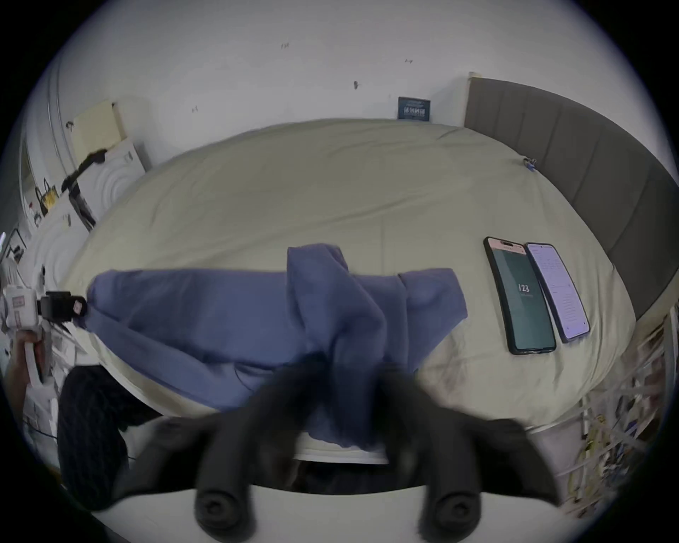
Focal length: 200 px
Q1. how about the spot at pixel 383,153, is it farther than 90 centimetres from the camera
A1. No

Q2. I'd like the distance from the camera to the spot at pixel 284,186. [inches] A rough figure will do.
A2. 13 inches

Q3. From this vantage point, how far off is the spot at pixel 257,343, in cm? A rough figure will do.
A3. 17 centimetres

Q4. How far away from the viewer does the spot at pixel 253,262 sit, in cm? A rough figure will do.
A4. 24 centimetres

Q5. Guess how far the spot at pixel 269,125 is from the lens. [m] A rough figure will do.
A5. 0.89 metres

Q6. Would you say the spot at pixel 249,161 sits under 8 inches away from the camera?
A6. No

